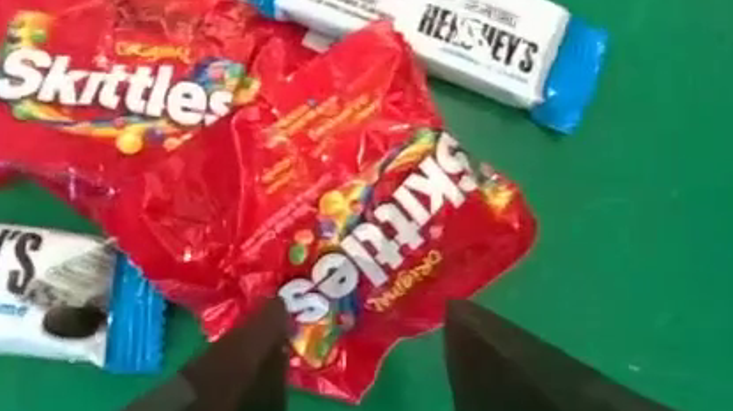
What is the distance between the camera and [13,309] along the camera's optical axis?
12.1cm

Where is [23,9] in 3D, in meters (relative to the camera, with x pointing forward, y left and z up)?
(0.138, 0.086, 0.049)

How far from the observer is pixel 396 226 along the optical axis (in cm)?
12.5

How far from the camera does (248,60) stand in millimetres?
143

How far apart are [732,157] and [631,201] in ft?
0.108

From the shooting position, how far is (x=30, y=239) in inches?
4.94

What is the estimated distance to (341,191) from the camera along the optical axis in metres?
0.127

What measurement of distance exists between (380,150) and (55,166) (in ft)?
0.247

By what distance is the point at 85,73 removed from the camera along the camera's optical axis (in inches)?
5.32

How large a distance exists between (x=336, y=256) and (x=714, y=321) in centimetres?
10.2

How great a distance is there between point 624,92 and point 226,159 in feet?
0.361

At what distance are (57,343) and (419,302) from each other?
0.266 feet

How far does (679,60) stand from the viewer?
6.63 inches

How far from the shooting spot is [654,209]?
15.7cm

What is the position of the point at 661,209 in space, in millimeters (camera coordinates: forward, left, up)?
(157, -78, -1)

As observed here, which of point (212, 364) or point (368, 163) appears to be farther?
point (368, 163)

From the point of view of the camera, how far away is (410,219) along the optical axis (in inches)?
4.95

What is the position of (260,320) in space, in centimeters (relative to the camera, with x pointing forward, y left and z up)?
(9.2, 1.7, -1.9)

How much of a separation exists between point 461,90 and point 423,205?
4.5cm

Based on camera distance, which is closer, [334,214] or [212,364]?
[212,364]
